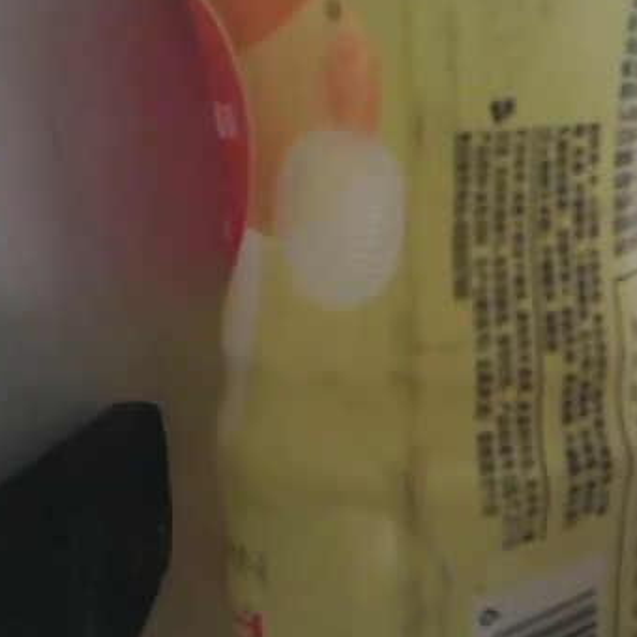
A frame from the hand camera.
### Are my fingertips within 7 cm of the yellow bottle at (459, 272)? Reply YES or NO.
YES

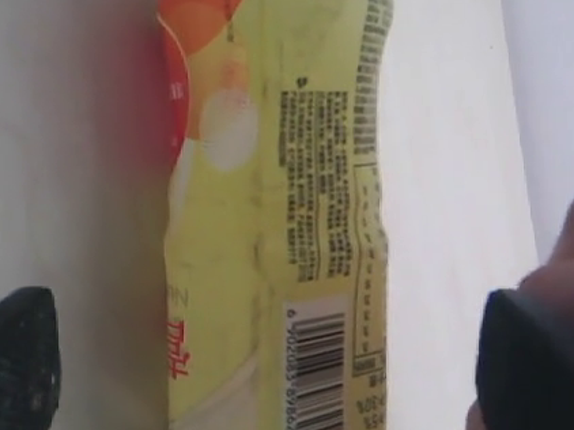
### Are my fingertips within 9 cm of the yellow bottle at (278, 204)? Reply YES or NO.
YES

